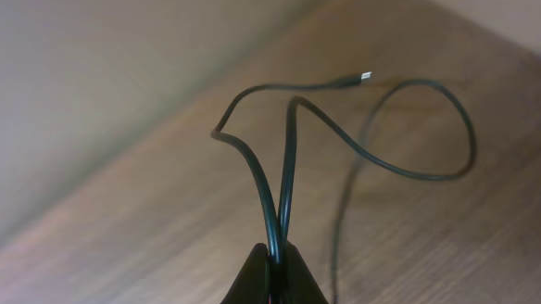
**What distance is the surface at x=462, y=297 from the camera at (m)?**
0.203 m.

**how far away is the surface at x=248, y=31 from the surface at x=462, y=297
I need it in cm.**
Close to 30.8 cm.

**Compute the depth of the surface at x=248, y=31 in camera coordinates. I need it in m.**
The camera is 0.329 m from the surface at x=248, y=31.

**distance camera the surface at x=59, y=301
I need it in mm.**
Maybe 264 mm.

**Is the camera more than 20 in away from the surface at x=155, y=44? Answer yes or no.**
no

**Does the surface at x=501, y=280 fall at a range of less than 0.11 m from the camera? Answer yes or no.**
no

